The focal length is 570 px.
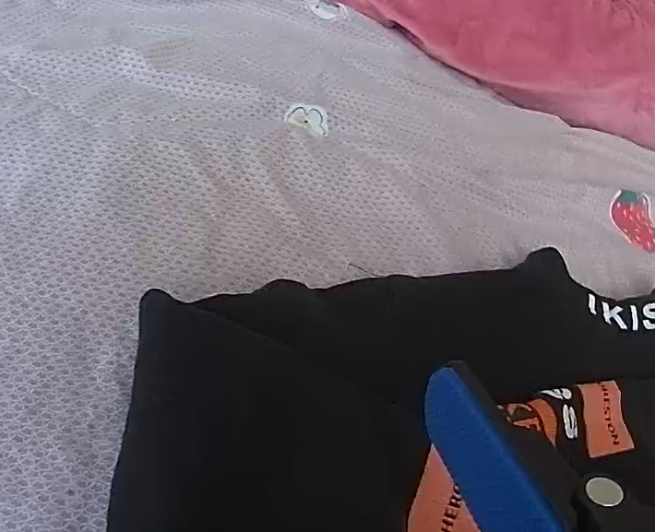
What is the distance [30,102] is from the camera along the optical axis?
300 mm

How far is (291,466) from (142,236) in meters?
0.140

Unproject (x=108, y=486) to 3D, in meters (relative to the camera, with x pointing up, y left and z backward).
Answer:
(-0.082, 0.075, -0.184)

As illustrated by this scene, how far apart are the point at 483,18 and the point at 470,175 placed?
0.716 feet

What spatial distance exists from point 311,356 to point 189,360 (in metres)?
0.055

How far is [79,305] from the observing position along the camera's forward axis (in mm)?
231

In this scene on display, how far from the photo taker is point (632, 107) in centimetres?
51.6

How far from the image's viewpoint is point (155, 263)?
26.2cm

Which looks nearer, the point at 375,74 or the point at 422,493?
the point at 422,493

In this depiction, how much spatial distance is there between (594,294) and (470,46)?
0.940ft

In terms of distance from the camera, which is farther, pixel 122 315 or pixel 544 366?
pixel 544 366

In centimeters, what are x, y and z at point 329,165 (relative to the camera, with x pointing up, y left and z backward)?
(6.2, -0.2, -35.3)

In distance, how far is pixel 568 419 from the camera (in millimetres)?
268

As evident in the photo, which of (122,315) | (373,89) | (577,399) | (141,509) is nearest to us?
(141,509)

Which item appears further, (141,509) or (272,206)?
(272,206)

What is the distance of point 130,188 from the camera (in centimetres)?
28.6

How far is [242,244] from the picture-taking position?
29.0 cm

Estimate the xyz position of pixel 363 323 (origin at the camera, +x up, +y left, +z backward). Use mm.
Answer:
(-27, -18, -273)

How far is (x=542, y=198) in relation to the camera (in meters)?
0.425

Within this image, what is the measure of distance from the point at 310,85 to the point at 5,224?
0.819 feet

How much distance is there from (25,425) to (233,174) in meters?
0.187

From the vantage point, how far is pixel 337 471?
0.200 meters

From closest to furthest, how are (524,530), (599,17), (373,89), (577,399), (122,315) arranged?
(524,530) < (122,315) < (577,399) < (373,89) < (599,17)
